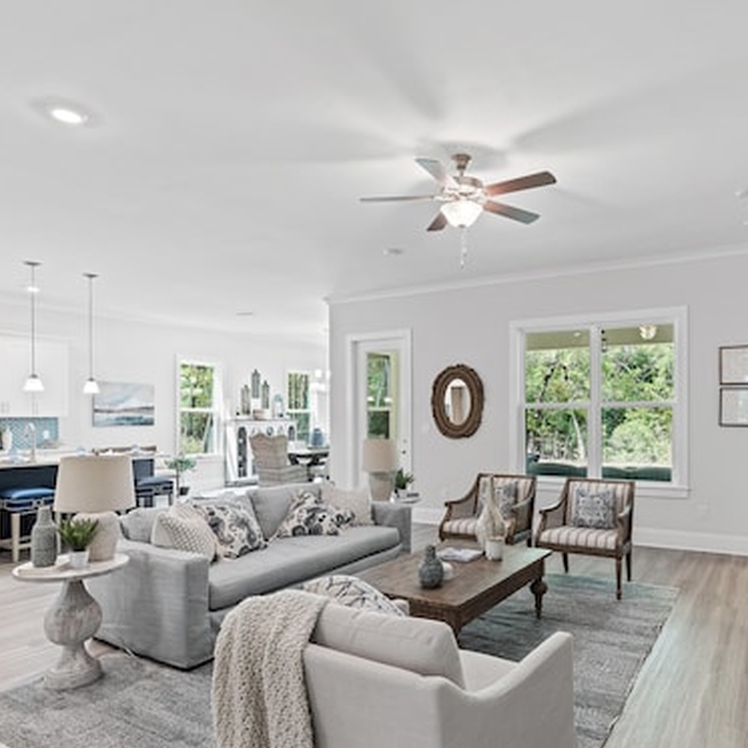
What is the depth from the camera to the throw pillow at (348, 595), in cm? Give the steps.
Edge pixels: (302, 584), (408, 610)
True size parallel to the image plane ≈ 36.4 cm
Apparent size = √((408 − 302)² + (610 − 584)²) = 109 px
Focal length ≈ 600 px
Distance = focal length × true size ÷ apparent size = 600 × 36.4 ÷ 109 = 200.4 cm
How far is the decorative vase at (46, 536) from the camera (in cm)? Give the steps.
Edge pixels: (44, 505), (44, 567)
True size parallel to the image plane ≈ 31.7 cm
Apparent size = 567 − 505 = 62 px
Distance = focal length × true size ÷ apparent size = 600 × 31.7 ÷ 62 = 306.8 cm
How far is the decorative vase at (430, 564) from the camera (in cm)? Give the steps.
Edge pixels: (431, 544), (430, 590)
True size parallel to the image plane ≈ 24.8 cm
Apparent size = √((431 − 430)² + (590 − 544)²) = 46 px
Distance = focal length × true size ÷ apparent size = 600 × 24.8 ÷ 46 = 323.5 cm
